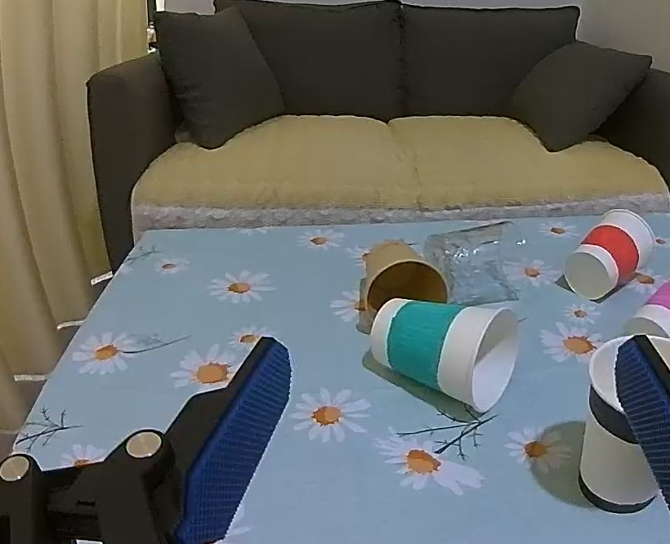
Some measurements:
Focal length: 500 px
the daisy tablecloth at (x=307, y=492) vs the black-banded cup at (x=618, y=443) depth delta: 71 mm
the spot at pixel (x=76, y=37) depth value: 1071 mm
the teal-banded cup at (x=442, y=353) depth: 325 mm
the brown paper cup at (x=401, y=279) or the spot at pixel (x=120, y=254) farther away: the spot at pixel (x=120, y=254)
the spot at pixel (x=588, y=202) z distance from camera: 920 mm
